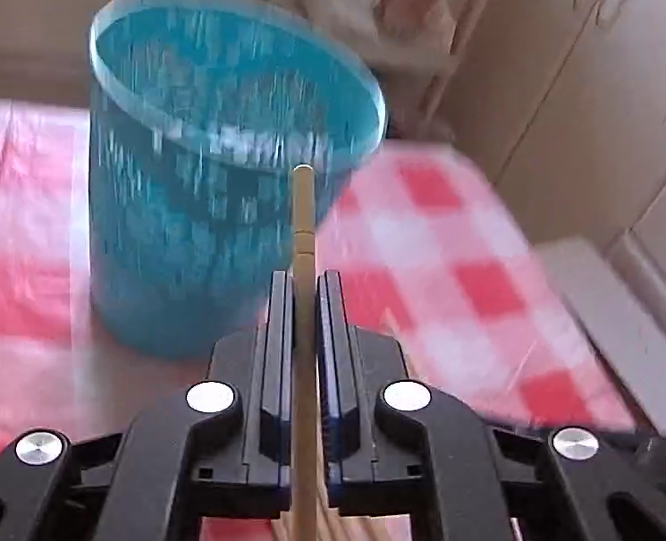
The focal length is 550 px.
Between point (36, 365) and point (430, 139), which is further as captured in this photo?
point (430, 139)

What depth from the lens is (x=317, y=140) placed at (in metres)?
0.281

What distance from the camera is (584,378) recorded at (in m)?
0.391

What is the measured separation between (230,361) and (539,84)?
3.587 feet

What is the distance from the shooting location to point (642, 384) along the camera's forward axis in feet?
2.203

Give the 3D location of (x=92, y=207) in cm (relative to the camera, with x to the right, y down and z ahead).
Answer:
(-11.3, -2.6, 24.2)

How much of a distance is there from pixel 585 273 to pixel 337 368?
0.802 m

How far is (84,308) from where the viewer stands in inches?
11.42

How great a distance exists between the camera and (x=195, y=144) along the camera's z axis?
17.6 centimetres

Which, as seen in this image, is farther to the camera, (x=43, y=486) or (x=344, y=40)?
(x=344, y=40)

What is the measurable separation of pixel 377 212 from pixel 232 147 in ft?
0.906

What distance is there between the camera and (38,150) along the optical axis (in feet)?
1.140

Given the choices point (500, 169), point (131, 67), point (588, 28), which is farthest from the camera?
point (500, 169)

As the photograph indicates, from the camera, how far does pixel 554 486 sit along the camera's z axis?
0.068m

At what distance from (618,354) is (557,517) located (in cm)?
73.4

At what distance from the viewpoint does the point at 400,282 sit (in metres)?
0.401

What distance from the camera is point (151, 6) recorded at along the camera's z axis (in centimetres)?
23.1

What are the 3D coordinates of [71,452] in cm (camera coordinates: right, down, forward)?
(-3.6, 2.8, 7.0)

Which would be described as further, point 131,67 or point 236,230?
point 131,67

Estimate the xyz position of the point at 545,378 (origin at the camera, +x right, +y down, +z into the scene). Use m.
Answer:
(0.154, 0.085, 0.380)

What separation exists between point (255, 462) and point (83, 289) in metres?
0.258

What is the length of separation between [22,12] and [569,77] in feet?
3.634

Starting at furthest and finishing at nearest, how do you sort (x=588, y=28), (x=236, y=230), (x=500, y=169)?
(x=500, y=169) > (x=588, y=28) > (x=236, y=230)
